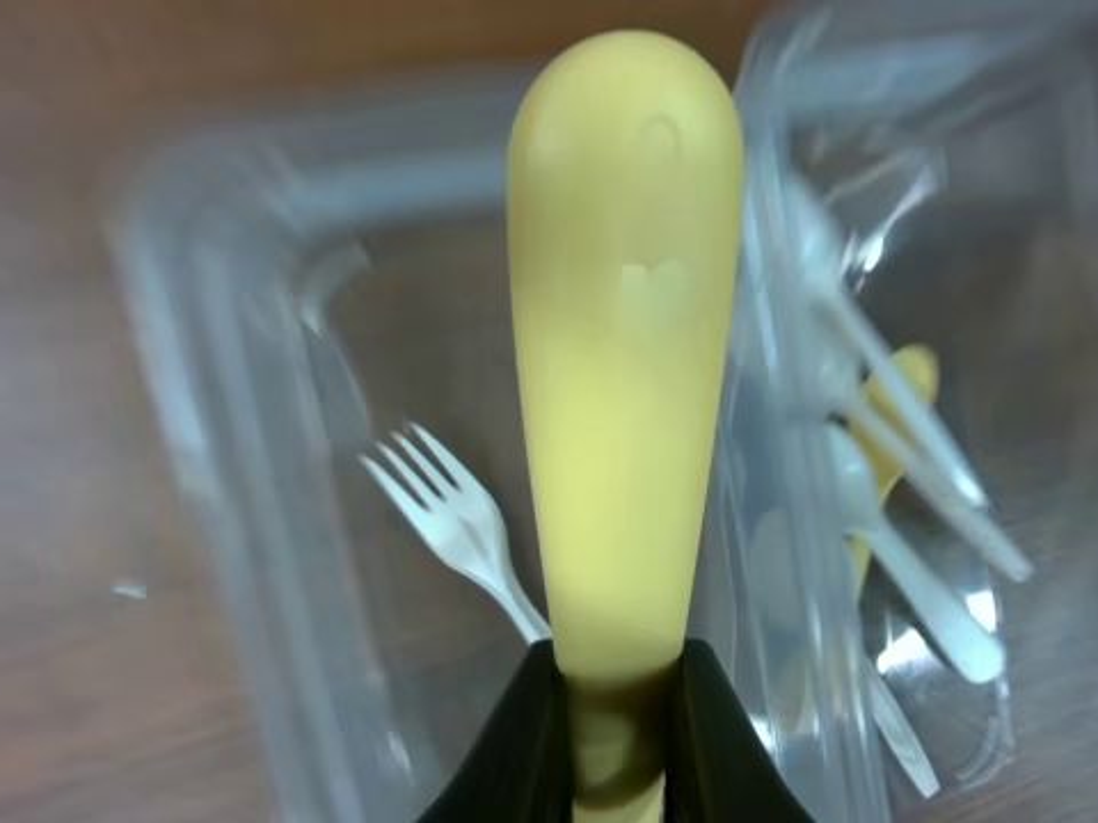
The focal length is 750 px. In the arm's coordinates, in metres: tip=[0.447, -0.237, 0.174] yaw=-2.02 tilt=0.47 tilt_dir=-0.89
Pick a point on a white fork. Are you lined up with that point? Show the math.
White fork: pixel (447, 504)
Where the gripper would land: (615, 676)
Gap right in the picture ~ -0.024 m
Gap up in the picture ~ -0.005 m, after correcting for the viewing angle (in raw pixels, the point is above the landing spot)
Picture right, in the arm's axes = (cos(yaw), sin(yaw)) = (cos(-2.02), sin(-2.02)) = (-0.434, -0.901)
Picture up, in the arm's axes = (-sin(yaw), cos(yaw)) = (0.901, -0.434)
Move = gap right * picture right + gap up * picture up = -0.024 * (-0.434, -0.901) + (-0.005) * (0.901, -0.434) = (0.006, 0.024) m
Goal = tip + move = (0.447, -0.237) + (0.006, 0.024) = (0.453, -0.213) m
Distance to move = sqrt(0.006**2 + 0.024**2) = 0.025 m
Lined up (within 0.02 m)? 0.025 >= 0.02, so no
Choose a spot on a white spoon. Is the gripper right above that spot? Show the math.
White spoon: pixel (971, 648)
Where the gripper would land: (615, 676)
Gap right in the picture ~ 0.192 m
Gap up in the picture ~ -0.072 m, after correcting for the viewing angle (in raw pixels, the point is above the landing spot)
Picture right, in the arm's axes = (cos(yaw), sin(yaw)) = (cos(-2.02), sin(-2.02)) = (-0.434, -0.901)
Picture up, in the arm's axes = (-sin(yaw), cos(yaw)) = (0.901, -0.434)
Move = gap right * picture right + gap up * picture up = 0.192 * (-0.434, -0.901) + (-0.072) * (0.901, -0.434) = (-0.148, -0.142) m
Goal = tip + move = (0.447, -0.237) + (-0.148, -0.142) = (0.299, -0.379) m
Distance to move = sqrt((-0.148)**2 + (-0.142)**2) = 0.205 m
Lined up (within 0.02 m)? 0.205 >= 0.02, so no
